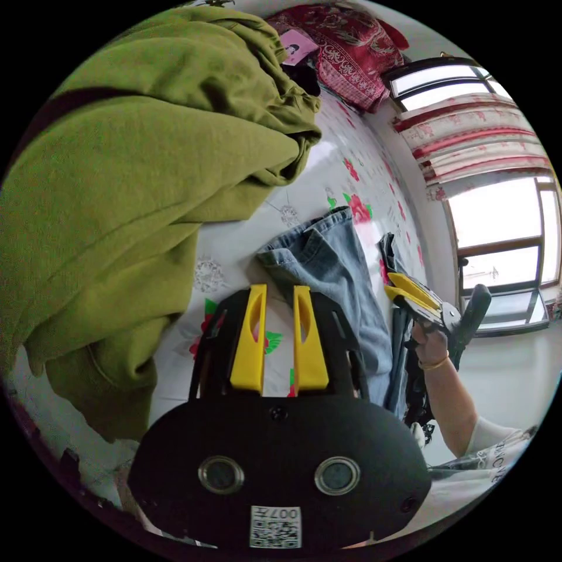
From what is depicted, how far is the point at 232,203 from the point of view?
159 millimetres

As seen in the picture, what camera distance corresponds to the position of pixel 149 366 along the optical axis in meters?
0.10

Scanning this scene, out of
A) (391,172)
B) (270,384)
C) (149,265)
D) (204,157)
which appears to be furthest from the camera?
(391,172)

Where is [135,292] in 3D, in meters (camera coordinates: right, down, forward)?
(-0.100, 0.005, 0.087)

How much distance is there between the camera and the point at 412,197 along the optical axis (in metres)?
1.25

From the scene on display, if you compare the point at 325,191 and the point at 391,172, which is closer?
the point at 325,191

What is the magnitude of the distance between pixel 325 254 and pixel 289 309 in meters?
0.11

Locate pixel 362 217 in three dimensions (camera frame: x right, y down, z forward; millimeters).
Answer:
(233, -196, 423)

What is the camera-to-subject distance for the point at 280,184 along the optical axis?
19.5cm

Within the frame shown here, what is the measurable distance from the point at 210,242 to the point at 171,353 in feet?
0.41

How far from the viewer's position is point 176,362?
0.441 ft

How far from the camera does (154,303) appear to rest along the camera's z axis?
99 mm

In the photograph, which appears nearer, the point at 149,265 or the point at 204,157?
the point at 204,157

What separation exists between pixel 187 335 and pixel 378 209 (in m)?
0.71

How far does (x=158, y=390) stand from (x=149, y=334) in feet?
0.25

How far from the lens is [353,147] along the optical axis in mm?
541

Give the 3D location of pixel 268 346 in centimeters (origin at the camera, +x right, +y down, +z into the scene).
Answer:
(-1.7, 7.7, 20.2)

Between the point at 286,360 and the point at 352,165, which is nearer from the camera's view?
the point at 286,360

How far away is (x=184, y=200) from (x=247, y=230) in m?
0.14

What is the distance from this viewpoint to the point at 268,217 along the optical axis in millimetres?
221

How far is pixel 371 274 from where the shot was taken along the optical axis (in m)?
0.41

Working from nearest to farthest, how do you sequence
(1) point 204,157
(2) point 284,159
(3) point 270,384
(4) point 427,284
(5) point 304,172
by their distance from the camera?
(1) point 204,157, (2) point 284,159, (3) point 270,384, (5) point 304,172, (4) point 427,284

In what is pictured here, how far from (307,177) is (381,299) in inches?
15.19
